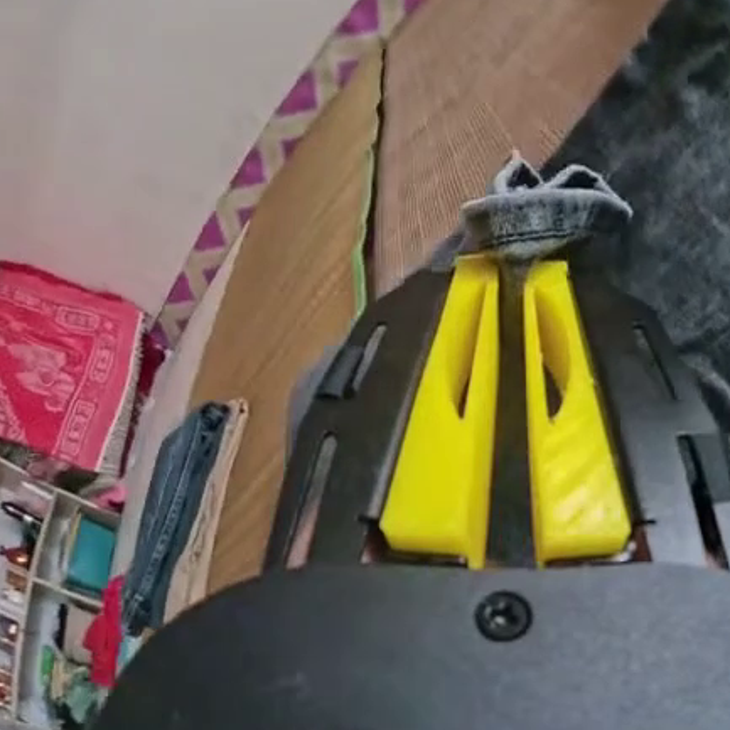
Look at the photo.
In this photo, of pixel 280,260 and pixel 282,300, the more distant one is pixel 280,260.
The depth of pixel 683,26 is 23.1 centimeters.
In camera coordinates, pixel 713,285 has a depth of 20.2 centimeters.
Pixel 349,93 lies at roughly 163.4 centimeters from the camera.
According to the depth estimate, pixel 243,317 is 140.0 centimeters from the camera.
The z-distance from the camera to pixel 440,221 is 56.5 centimeters.
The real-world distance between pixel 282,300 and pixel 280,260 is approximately 23.3 centimeters.
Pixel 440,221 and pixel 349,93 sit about 136.8 centimeters from each other.
